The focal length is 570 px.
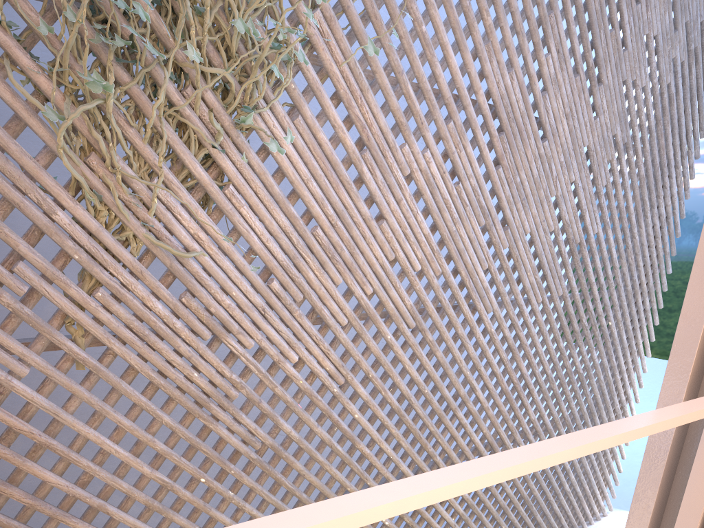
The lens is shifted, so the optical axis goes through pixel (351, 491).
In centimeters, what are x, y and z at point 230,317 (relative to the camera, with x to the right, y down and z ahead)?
(-37, -54, 174)

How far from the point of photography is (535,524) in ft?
12.6

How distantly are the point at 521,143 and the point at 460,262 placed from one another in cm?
57

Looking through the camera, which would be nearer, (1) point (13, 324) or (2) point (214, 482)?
(1) point (13, 324)

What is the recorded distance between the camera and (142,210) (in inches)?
57.8

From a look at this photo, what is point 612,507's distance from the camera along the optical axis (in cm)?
452

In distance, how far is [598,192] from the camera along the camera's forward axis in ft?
9.58

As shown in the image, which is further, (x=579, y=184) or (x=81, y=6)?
(x=579, y=184)

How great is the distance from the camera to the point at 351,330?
3.69 metres

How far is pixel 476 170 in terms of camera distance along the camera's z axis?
7.39 feet

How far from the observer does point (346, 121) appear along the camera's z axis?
6.10 feet

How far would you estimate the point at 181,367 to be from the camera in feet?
5.53

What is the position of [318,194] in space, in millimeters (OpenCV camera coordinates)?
(-106, -946, 1805)

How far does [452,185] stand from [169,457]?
1498 mm

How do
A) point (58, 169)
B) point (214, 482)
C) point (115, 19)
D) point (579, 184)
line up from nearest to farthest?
point (115, 19) < point (214, 482) < point (58, 169) < point (579, 184)

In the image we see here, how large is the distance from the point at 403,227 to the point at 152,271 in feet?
4.68

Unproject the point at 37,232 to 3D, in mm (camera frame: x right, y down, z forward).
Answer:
(-767, -633, 1380)

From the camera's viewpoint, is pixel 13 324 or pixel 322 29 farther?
pixel 322 29

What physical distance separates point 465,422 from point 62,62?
2021 mm

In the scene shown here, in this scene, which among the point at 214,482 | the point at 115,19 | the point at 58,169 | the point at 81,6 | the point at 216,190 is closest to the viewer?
the point at 81,6

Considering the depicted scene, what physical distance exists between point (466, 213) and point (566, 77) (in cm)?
80

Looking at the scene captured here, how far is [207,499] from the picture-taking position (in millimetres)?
1970

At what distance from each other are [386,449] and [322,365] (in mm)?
534
